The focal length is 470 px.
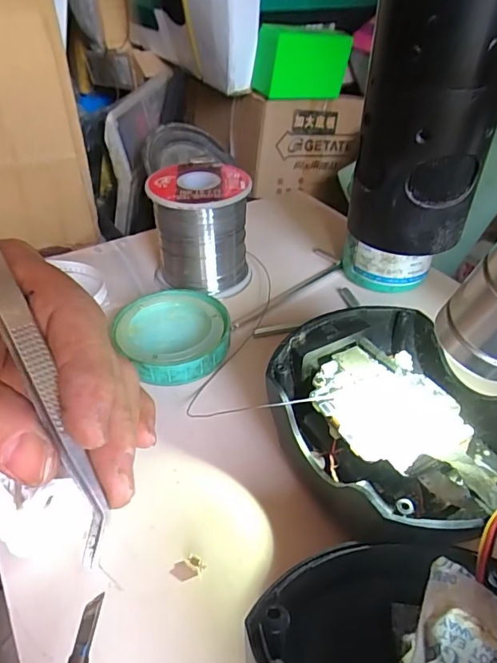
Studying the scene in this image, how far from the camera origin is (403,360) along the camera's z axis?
8.50 inches

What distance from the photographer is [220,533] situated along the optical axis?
19.0 cm

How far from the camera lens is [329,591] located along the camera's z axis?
0.482 ft

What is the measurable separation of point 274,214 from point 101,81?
1.028 meters

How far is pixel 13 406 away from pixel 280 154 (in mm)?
801

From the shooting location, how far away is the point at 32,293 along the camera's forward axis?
0.155m

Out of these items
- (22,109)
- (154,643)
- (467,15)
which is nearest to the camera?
(467,15)

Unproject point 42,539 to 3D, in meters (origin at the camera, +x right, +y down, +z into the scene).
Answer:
(-0.079, 0.080, 0.182)

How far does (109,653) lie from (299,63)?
2.669 feet

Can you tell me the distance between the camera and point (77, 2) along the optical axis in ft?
3.692

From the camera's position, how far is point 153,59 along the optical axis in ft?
3.391

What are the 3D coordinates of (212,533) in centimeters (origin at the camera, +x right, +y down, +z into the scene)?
(-1.4, 8.1, 19.0)

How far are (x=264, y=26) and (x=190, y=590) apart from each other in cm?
82.0

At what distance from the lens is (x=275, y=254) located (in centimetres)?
35.0

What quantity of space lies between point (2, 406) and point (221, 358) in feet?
0.411

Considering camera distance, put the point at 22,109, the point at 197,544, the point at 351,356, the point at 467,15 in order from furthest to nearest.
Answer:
the point at 22,109
the point at 351,356
the point at 197,544
the point at 467,15

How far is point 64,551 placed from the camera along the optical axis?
7.20 inches

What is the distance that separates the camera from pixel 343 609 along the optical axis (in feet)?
0.493

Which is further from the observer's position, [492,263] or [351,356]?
[351,356]

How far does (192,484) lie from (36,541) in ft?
0.210

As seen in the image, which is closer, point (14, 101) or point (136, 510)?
point (136, 510)

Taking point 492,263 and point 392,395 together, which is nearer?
point 492,263

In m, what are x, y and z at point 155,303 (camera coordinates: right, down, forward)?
(-0.056, -0.017, 0.285)
